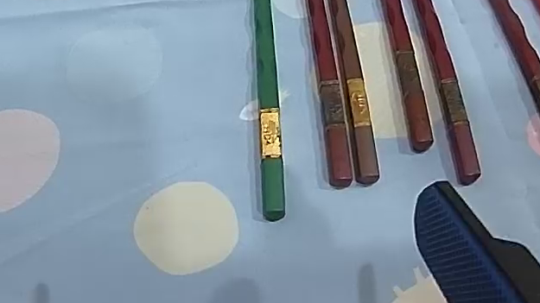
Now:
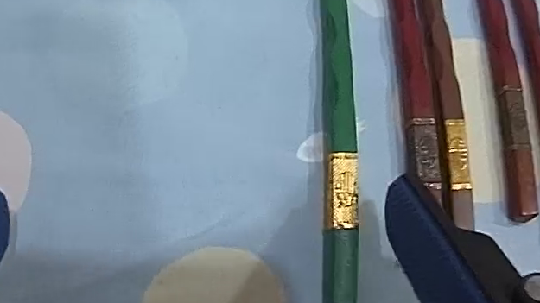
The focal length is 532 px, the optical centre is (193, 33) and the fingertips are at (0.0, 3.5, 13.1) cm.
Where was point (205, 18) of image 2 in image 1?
[173, 35]
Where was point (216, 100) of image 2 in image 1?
[181, 87]
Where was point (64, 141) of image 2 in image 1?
[80, 127]
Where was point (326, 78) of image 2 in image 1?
[257, 62]
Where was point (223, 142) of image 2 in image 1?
[186, 113]
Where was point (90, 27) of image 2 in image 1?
[93, 51]
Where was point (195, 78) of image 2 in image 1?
[167, 74]
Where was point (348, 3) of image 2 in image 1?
[273, 10]
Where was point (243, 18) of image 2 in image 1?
[198, 31]
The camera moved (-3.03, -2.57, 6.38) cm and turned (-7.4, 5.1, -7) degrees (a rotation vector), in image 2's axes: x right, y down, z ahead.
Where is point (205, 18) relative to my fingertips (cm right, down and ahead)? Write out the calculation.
In image 1: (173, 35)
Lens distortion: small
Corrected for the turn = (173, 35) rotated by (7.4, -5.1, 7) degrees = (129, -40)
Parallax in x = 129 − 205 = -76 px
Pixels from centre = 129 − 193 = -64 px
Depth = (focal length × move right − pixels from centre × move ahead) ÷ parallax = (532 × (-3.03) − (-64) × 6.38) ÷ (-76) = (-1611.96 − (-408.32)) ÷ (-76) = -1203.64 ÷ (-76) = 15.8 cm
Right of the camera = (x − centre x) × depth ÷ focal length = (205 − 193) × 15.8 ÷ 532 = 0.4 cm
Down from the camera = (y − centre y) × depth ÷ focal length = (18 − 33) × 15.8 ÷ 532 = -0.4 cm
From the fingertips = (right, down, depth) − fingertips = (0.4, -0.4, 15.8) − (0.0, 3.5, 13.1) = (0.4, -3.9, 2.7) cm
Between the fingers? no
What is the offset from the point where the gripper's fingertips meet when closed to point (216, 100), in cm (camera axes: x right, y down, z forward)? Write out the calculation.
In image 1: (181, 87)
Lens distortion: small
Corrected for the turn = (181, 87) rotated by (7.4, -5.1, 7) degrees = (131, 14)
Parallax in y = 14 − 100 = -86 px
Pixels from centre = 14 − 33 = -19 px
Depth = (focal length × move down − pixels from centre × move ahead) ÷ parallax = (532 × (-2.57) − (-19) × 6.38) ÷ (-86) = (-1367.24 − (-121.22)) ÷ (-86) = -1246.02 ÷ (-86) = 14.5 cm
Right of the camera = (x − centre x) × depth ÷ focal length = (216 − 193) × 14.5 ÷ 532 = 0.6 cm
Down from the camera = (y − centre y) × depth ÷ focal length = (100 − 33) × 14.5 ÷ 532 = 1.8 cm
From the fingertips = (right, down, depth) − fingertips = (0.6, 1.8, 14.5) − (0.0, 3.5, 13.1) = (0.6, -1.7, 1.4) cm
Between the fingers? no
